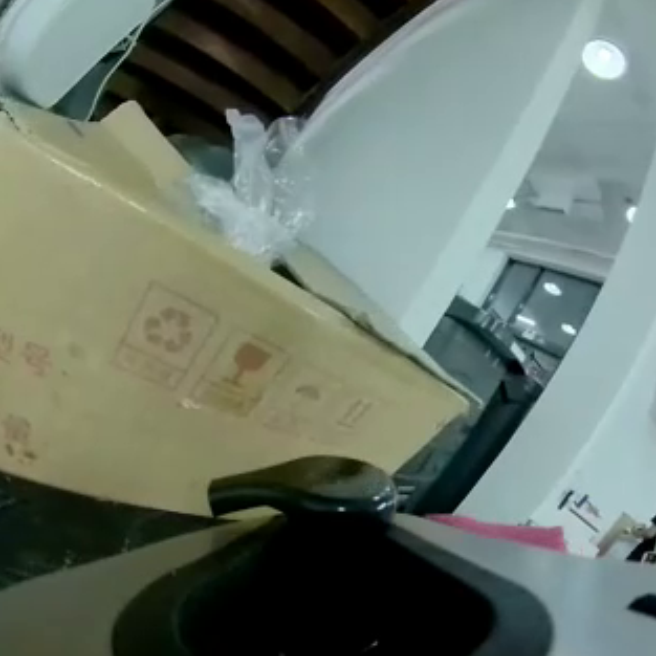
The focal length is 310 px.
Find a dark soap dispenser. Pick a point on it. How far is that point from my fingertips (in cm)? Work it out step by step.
Where the fingertips would meet: pixel (345, 509), depth ≈ 11.0 cm
Dark soap dispenser: pixel (302, 493), depth ≈ 9.0 cm
Ahead = object depth − fingertip depth = 9.0 − 11.0 = -2.0 cm
Right of the fingertips ≈ -1.4 cm
Down from the fingertips ≈ -1.5 cm
Straight-line distance = √(ahead² + right² + down²) = √((-2.0)² + (-1.4)² + (-1.5)²) = 2.9 cm
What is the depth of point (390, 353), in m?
0.272
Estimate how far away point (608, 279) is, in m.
0.967
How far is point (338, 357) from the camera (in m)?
0.254
